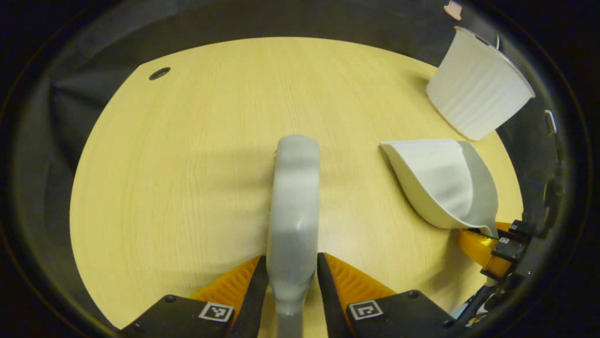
The wooden worktop at [181, 167] or the spot at [200, 237], which one's closer? Answer in a sentence. -> It looks like the spot at [200, 237] is nearer.
depth from camera for the spot at [163, 140]
Answer in a sentence. -> The depth is 175mm.
From the camera's viewpoint, is the spot at [214, 297] closer in than the spot at [199, 142]? -> Yes.
Next, the distance between the spot at [214, 297] and the wooden worktop at [181, 167]. Tell me briefly. -> Just about 151mm.
